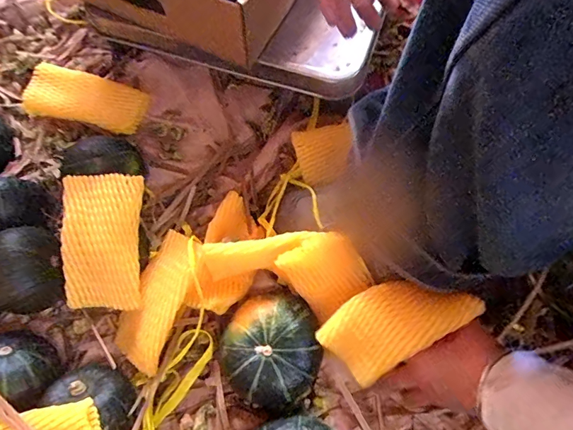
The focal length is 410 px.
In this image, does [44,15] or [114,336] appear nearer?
[114,336]

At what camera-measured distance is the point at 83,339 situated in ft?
1.432

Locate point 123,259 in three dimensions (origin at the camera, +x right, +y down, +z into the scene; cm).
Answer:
(-16.1, 4.4, 40.3)

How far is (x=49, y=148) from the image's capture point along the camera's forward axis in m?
0.504

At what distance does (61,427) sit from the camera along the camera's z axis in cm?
33.4

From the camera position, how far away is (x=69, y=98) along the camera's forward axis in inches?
19.94

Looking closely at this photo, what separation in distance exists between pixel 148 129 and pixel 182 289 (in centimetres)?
23.0

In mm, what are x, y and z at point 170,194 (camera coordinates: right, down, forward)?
(-141, -25, 496)

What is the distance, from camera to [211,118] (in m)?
0.522

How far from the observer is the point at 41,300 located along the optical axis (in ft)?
1.413

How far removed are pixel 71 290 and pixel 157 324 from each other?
3.50 inches

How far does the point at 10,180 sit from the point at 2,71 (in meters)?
0.218

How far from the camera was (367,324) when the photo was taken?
37.1 centimetres

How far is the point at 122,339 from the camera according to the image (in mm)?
432

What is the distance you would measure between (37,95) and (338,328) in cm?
45.5

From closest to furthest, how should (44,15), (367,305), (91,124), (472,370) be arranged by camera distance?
(367,305), (472,370), (91,124), (44,15)

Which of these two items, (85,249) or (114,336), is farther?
(114,336)

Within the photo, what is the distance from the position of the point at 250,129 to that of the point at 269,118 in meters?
0.029

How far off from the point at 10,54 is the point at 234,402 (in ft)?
1.800

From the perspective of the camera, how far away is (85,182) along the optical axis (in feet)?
1.375

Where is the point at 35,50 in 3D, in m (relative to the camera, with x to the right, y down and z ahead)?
(-0.355, -0.232, 0.575)

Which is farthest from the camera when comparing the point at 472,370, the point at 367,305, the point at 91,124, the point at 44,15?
the point at 44,15

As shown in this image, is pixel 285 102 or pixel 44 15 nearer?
pixel 285 102
